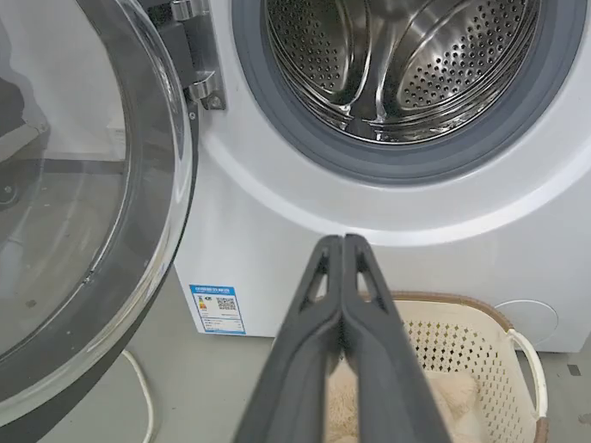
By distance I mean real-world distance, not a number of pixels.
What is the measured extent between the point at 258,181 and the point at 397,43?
22.8 centimetres

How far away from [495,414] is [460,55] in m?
0.444

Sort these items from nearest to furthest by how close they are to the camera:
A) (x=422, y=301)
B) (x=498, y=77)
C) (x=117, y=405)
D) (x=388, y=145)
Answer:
(x=498, y=77), (x=388, y=145), (x=422, y=301), (x=117, y=405)

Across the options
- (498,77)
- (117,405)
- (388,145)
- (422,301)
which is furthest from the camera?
(117,405)

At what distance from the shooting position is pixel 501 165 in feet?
1.498

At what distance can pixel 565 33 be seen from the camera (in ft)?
1.191

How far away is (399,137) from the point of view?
47.8cm

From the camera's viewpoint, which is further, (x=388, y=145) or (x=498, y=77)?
(x=388, y=145)

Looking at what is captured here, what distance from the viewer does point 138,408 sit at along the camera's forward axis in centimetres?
65.5

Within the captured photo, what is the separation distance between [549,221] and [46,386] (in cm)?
49.9

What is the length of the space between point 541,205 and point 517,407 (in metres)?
0.239

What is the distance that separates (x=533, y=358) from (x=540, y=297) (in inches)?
5.15

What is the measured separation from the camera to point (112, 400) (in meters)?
0.672

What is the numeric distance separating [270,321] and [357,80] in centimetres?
38.6

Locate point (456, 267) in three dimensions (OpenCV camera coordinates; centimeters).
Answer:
(21.0, 6.0, 53.2)

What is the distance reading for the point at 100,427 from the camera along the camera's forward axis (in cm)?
63.8

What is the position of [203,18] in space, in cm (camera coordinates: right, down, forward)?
(-8.9, -19.9, 42.7)

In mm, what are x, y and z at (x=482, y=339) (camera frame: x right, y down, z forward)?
(254, 162, 547)

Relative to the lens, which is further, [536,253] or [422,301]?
[422,301]

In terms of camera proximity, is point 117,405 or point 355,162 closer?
point 355,162

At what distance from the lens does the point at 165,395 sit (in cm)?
66.4

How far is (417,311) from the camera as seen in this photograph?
572mm

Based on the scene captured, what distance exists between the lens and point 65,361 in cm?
28.7
